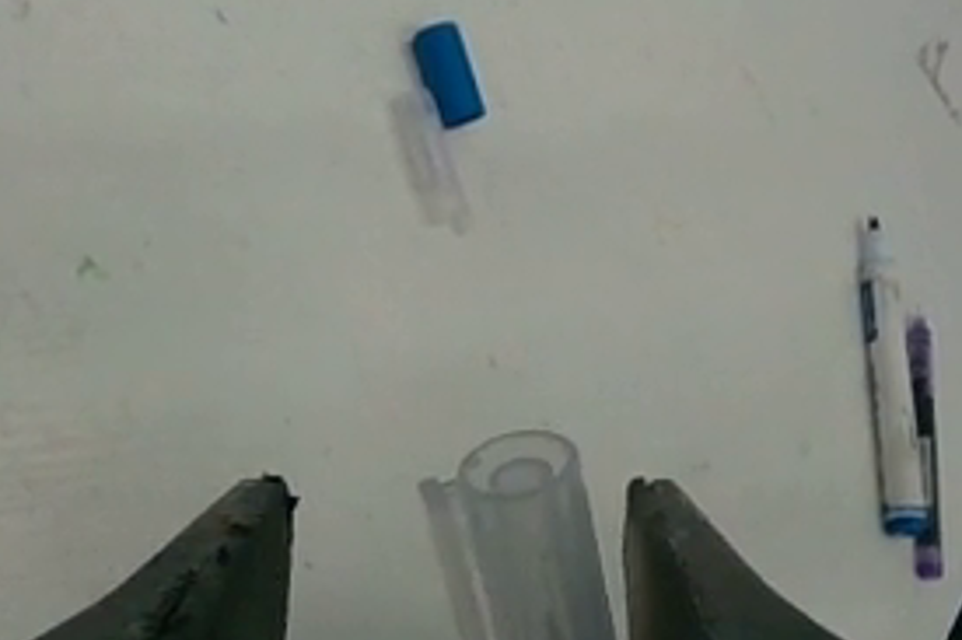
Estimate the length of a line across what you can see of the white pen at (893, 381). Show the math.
Real size ≈ 13.8 cm
Edges: (879, 224), (908, 538)
Size in pixels = √((908 - 879)² + (538 - 224)²) = 315 px
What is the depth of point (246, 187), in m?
0.372
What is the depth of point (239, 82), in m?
0.380
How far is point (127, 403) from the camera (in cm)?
32.8
